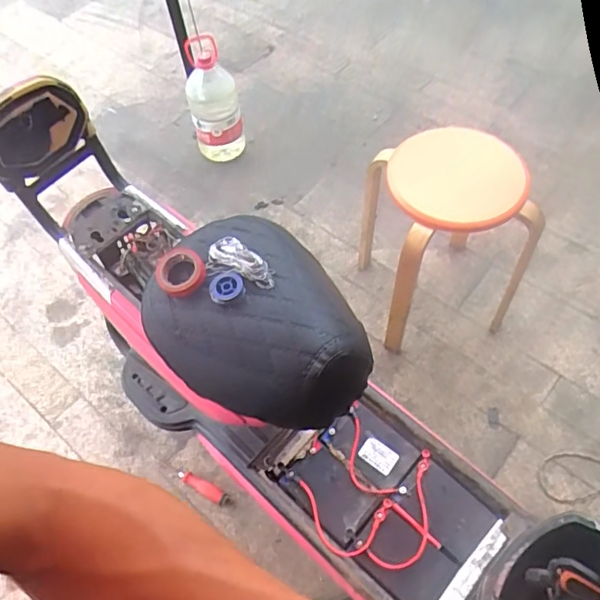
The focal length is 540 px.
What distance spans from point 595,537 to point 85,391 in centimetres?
113.4

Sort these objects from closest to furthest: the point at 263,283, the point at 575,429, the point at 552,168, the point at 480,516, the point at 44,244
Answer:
the point at 263,283 → the point at 480,516 → the point at 575,429 → the point at 44,244 → the point at 552,168

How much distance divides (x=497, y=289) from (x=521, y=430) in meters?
0.39

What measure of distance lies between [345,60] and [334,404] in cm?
201.8

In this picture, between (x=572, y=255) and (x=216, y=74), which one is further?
(x=216, y=74)

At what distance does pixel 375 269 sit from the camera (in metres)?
1.54

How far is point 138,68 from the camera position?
2.44m

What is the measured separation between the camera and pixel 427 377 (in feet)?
4.47

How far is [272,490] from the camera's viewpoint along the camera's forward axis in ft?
3.00

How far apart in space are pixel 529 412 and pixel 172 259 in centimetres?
99.1

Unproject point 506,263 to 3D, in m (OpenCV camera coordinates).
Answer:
(0.585, -0.103, 1.536)

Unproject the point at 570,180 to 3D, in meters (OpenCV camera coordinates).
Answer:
(0.842, -0.373, 1.687)

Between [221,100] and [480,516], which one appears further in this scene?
[221,100]

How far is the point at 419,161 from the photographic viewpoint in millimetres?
1236

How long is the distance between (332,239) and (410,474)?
2.895ft

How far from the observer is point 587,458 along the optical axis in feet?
3.96

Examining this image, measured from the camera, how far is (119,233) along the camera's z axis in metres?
0.90

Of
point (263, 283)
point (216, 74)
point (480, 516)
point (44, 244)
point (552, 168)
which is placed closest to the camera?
point (263, 283)

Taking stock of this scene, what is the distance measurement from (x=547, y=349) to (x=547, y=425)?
20.2 cm

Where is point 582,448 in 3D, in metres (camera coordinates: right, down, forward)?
(0.637, 0.334, 1.224)

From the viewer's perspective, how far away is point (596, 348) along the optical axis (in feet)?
4.41

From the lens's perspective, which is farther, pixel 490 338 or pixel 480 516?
pixel 490 338

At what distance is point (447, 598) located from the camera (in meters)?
0.82
